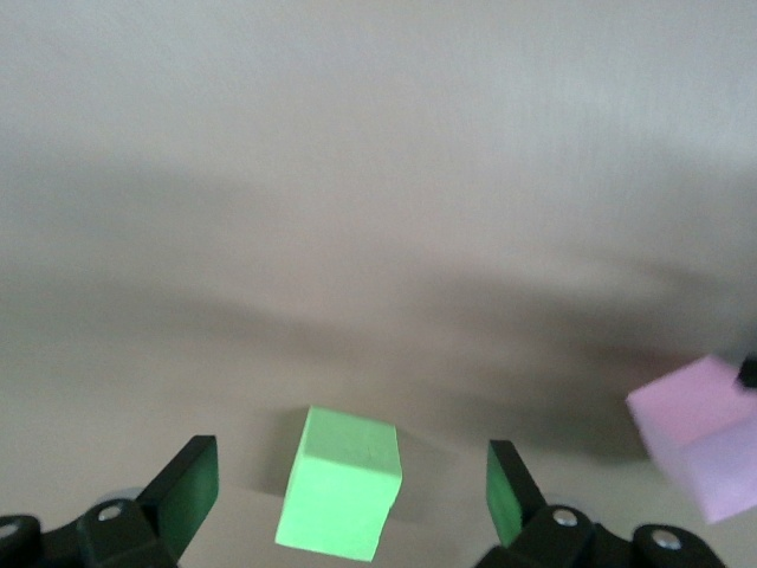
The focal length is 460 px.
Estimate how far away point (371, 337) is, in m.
0.29
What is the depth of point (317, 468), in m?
0.25
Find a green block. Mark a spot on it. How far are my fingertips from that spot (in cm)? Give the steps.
Where the fingertips would meet: pixel (353, 462), depth ~ 16.4 cm
Green block: pixel (341, 483), depth ~ 25.3 cm
Ahead = object depth - fingertip depth = 25.3 - 16.4 = 8.9 cm
Right of the fingertips ~ -1.2 cm
Down from the fingertips ~ 4.5 cm
Distance = sqrt(ahead**2 + right**2 + down**2) = sqrt(8.9**2 + (-1.2)**2 + 4.5**2) = 10.0 cm
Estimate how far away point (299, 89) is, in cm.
24.9
